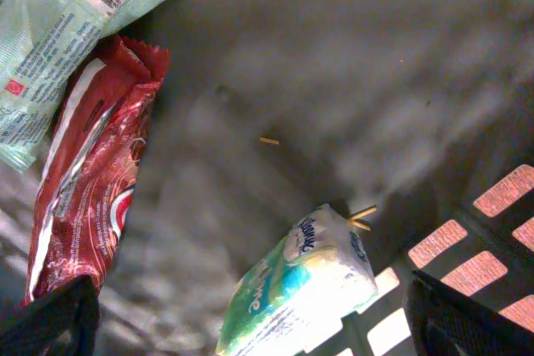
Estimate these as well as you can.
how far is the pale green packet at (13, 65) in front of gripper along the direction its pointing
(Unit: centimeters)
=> 5 cm
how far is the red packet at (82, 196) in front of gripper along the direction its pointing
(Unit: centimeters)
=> 6 cm
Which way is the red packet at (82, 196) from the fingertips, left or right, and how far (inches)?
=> Left 3 in
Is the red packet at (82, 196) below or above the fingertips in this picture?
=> Above
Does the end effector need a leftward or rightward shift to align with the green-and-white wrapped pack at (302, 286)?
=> Right
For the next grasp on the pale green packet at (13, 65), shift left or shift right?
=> Left
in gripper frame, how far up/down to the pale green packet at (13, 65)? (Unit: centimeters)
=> Up 6 cm
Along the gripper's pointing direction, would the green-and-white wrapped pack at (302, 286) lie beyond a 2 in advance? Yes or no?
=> No
